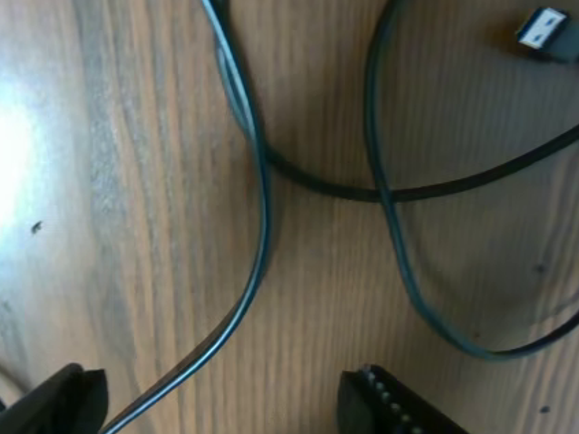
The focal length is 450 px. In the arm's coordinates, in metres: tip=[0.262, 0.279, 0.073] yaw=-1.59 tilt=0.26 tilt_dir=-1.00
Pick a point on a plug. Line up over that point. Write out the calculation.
Plug: at (557, 36)
Where the gripper would land: (176, 254)
Error right in the image ≈ 0.142 m
Error up in the image ≈ 0.083 m
Image right, in the arm's axes = (cos(yaw), sin(yaw)) = (cos(-1.59), sin(-1.59)) = (-0.019, -1.000)
Image up, in the arm's axes = (-sin(yaw), cos(yaw)) = (1.000, -0.019)
Move = error right × image right + error up × image up = 0.142 × (-0.019, -1.000) + 0.083 × (1.000, -0.019) = (0.080, -0.144) m
New position = tip + move = (0.262, 0.279) + (0.080, -0.144) = (0.342, 0.135) m
Length of the move = √(0.080² + (-0.144)²) = 0.165 m
Already lined up (within 0.02 m)? 0.165 ≥ 0.02, so no
